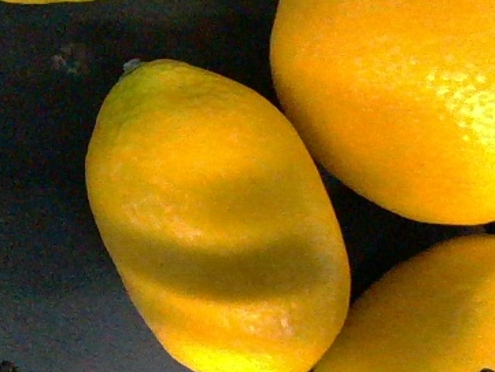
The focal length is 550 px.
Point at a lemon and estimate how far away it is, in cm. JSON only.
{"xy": [220, 221], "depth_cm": 11.3}
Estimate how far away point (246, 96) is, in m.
0.123
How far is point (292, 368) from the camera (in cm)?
12.3
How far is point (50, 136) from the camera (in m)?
0.156
